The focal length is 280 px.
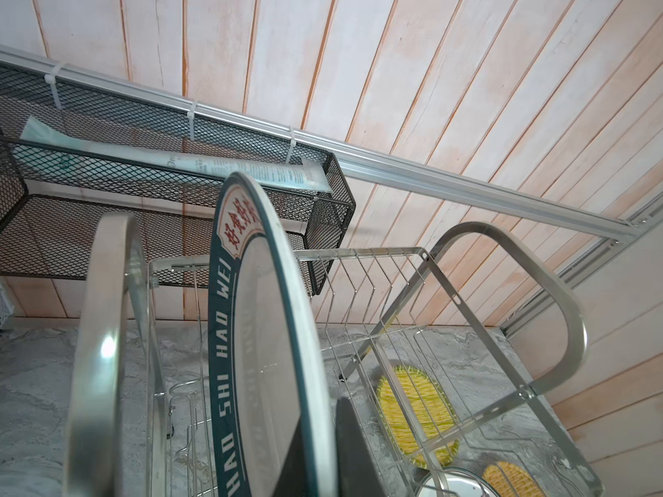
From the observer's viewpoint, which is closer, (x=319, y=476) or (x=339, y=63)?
(x=319, y=476)

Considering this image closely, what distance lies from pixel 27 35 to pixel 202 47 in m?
0.151

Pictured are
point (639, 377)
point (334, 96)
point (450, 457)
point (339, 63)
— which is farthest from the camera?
point (639, 377)

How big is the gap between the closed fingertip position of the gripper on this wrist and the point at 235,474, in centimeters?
11.4

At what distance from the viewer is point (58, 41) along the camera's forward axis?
10.41 inches

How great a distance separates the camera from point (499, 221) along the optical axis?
1.870ft

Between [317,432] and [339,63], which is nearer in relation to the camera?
[317,432]

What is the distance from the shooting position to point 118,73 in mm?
290

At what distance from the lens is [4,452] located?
335mm

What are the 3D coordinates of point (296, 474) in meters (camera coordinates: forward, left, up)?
(0.062, 0.008, -0.048)

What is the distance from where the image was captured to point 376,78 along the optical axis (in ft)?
1.154

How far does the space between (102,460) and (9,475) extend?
450 millimetres

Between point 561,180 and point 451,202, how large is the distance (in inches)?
8.48

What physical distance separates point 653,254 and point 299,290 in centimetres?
88.4

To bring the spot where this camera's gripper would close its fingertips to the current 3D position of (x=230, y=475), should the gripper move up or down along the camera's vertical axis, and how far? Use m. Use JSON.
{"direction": "down", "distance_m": 0.075}

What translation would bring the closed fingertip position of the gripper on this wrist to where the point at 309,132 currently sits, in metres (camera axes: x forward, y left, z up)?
(0.259, 0.027, 0.189)

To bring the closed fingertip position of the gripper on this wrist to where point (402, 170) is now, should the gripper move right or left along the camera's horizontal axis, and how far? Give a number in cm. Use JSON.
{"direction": "right", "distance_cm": 10.2}

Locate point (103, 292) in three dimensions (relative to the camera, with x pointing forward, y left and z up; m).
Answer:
(0.104, 0.087, -0.016)

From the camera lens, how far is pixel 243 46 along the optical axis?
0.302 meters

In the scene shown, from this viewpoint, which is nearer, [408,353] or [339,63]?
[339,63]

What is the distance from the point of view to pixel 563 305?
0.236 meters

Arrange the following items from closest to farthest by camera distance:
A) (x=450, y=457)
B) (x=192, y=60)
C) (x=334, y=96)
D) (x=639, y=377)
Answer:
(x=192, y=60) < (x=334, y=96) < (x=450, y=457) < (x=639, y=377)

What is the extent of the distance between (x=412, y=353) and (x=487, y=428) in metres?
0.202

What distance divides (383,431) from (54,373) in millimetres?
534

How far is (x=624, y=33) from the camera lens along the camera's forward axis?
14.91 inches

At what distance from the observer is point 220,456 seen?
6.75 inches

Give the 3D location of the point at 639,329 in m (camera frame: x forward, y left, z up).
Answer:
(0.619, -0.677, -0.168)
